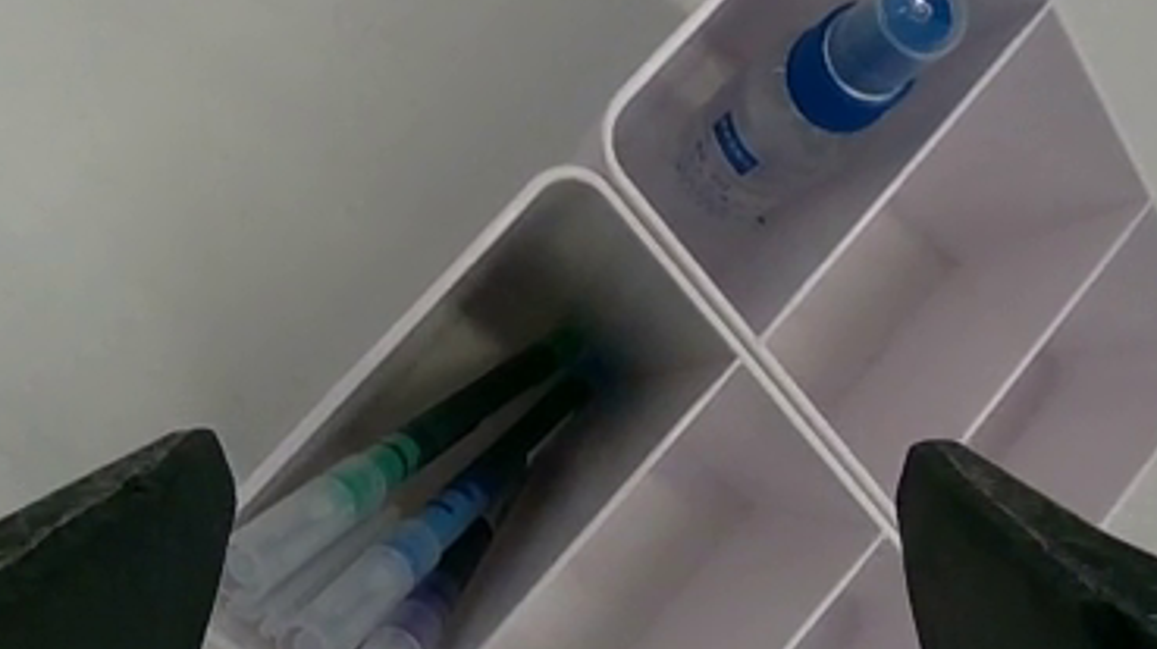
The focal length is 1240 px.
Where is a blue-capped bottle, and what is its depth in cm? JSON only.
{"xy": [791, 117], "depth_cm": 25.5}
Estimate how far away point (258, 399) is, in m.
0.32
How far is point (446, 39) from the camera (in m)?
0.34
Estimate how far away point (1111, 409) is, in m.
0.32
